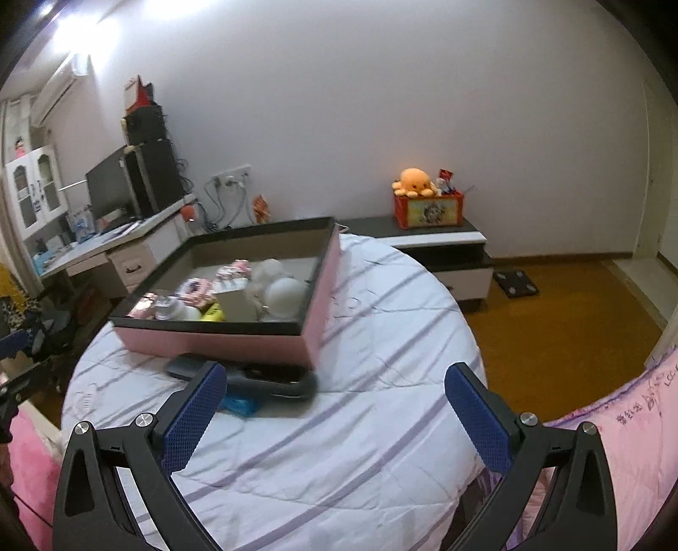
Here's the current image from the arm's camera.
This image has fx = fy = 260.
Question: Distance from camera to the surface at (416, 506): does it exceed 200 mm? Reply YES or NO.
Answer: NO

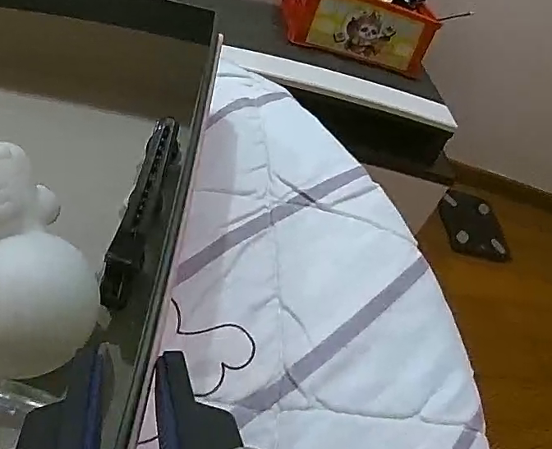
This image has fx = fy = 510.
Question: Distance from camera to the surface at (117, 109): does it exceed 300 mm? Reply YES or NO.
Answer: NO

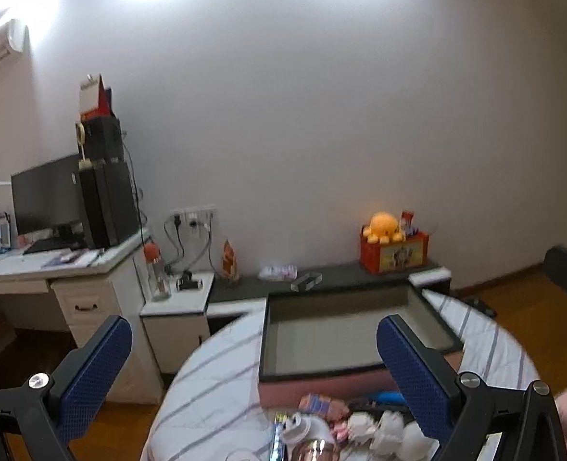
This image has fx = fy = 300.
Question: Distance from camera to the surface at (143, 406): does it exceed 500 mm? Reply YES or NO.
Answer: YES

